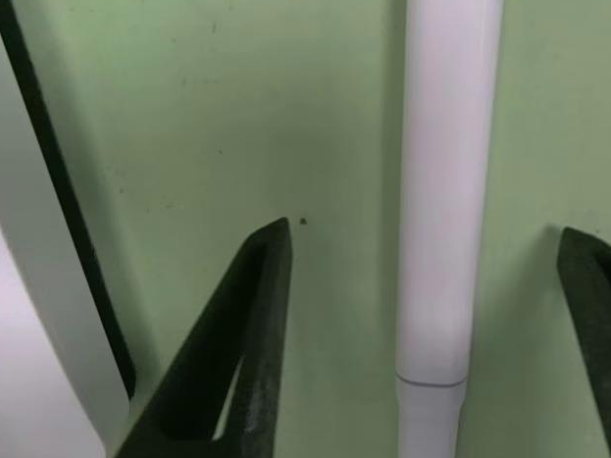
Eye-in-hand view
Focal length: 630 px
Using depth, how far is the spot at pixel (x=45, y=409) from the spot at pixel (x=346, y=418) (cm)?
6.7 cm
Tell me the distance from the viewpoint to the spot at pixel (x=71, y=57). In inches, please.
5.1 in
